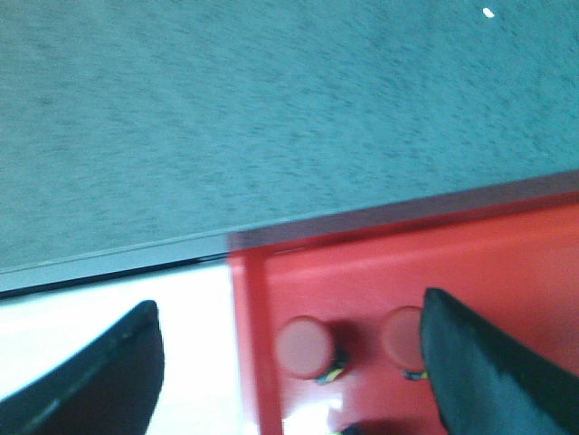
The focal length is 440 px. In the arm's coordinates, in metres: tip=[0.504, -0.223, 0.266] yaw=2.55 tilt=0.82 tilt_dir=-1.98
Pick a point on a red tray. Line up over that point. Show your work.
Red tray: pixel (509, 262)
Where the gripper would land: (362, 388)
Error right in the image ~ 0.116 m
Error up in the image ~ 0.083 m
Image right, in the arm's axes = (cos(yaw), sin(yaw)) = (cos(2.55), sin(2.55)) = (-0.830, 0.558)
Image up, in the arm's axes = (-sin(yaw), cos(yaw)) = (-0.558, -0.830)
Move = error right * image right + error up * image up = 0.116 * (-0.830, 0.558) + 0.083 * (-0.558, -0.830) = (-0.143, -0.004) m
Goal = tip + move = (0.504, -0.223) + (-0.143, -0.004) = (0.361, -0.227) m
Length of the move = sqrt((-0.143)**2 + (-0.004)**2) = 0.143 m
Lined up to begin with (within 0.02 m)? 0.143 >= 0.02, so no
